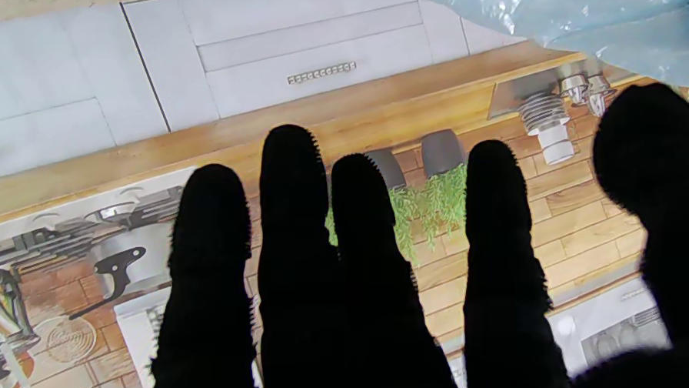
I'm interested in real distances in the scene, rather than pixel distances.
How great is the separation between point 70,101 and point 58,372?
269mm

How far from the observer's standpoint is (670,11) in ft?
0.64

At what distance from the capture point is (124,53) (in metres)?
0.43

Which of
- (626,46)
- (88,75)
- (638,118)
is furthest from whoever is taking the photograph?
(88,75)

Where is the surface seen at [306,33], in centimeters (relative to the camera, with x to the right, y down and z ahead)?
(-4.1, -17.8, 46.1)

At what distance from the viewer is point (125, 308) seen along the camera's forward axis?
47.5 cm

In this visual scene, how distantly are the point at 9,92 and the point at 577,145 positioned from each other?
2.056 feet

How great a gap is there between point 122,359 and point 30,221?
0.17 meters

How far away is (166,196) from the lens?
1.546 ft

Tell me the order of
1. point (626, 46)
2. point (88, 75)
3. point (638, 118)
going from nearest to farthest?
point (638, 118) < point (626, 46) < point (88, 75)

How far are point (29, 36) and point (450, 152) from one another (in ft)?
1.44

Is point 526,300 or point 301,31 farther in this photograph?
point 301,31

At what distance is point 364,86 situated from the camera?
0.49 m

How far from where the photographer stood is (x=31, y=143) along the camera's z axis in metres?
0.43

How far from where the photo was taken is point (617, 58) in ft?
0.70

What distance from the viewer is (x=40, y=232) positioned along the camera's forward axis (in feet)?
1.46

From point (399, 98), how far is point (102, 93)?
0.31 metres

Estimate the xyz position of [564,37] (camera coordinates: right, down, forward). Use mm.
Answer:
(124, -88, 217)

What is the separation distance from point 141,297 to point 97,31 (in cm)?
27.0

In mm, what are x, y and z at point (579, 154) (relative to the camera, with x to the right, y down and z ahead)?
(313, -52, 524)

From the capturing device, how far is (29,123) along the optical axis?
428mm

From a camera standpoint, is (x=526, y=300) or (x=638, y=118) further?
(x=526, y=300)

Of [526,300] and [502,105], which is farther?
[502,105]
